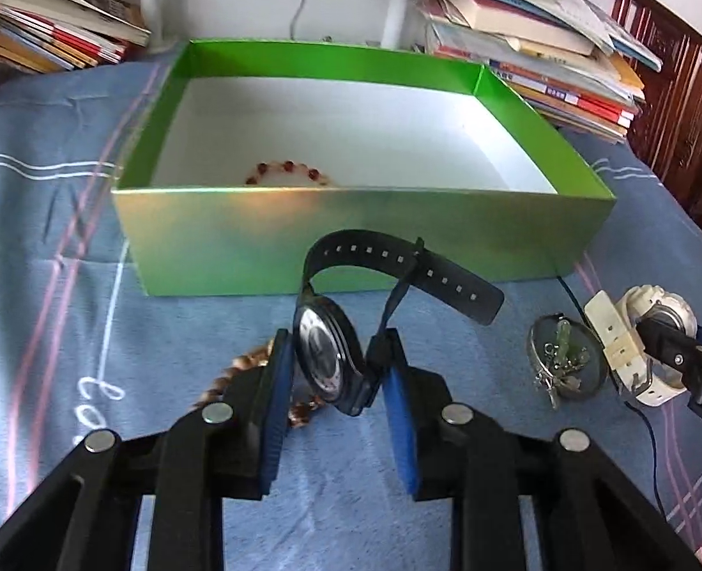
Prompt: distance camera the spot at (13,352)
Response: 14.9 cm.

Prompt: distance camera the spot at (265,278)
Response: 19.4 cm.

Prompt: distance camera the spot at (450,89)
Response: 33.1 cm.

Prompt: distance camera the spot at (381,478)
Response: 15.8 cm.

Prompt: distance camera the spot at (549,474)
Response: 6.7 cm.

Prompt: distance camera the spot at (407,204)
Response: 16.9 cm.

